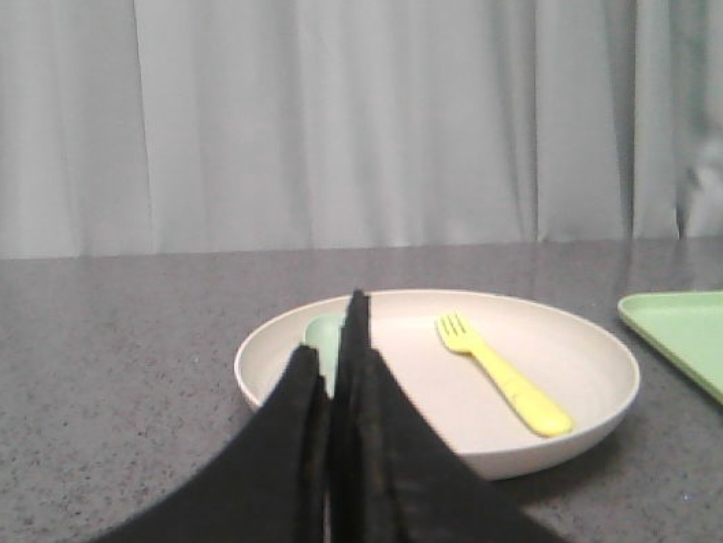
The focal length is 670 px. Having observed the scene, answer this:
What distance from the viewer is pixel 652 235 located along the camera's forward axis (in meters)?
0.78

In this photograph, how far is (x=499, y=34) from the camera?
717 millimetres

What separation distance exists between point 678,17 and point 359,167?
1.240 ft

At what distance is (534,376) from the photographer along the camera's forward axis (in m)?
0.41

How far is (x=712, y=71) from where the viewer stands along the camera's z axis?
2.422 feet

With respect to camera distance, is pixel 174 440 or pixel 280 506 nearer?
pixel 280 506

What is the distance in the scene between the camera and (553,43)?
707mm

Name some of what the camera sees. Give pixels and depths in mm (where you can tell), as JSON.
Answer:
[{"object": "fork", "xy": [505, 375], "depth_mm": 400}, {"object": "muted-green spoon", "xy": [323, 340]}, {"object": "plate", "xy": [588, 403], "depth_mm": 374}]

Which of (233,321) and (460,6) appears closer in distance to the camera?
(233,321)

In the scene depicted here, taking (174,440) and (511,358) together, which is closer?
(174,440)

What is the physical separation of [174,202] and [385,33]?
0.975 ft

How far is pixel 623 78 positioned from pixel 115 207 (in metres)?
0.58

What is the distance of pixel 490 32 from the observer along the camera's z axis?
71.3cm

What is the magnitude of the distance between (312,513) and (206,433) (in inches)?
12.11

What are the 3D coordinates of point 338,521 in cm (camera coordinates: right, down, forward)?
(-0.3, 3.7, 10.1)

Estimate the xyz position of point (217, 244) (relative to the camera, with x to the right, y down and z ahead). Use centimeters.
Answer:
(-16.6, -3.1, 76.5)

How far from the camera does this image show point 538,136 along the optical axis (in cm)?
74.0

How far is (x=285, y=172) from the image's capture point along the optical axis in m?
0.75
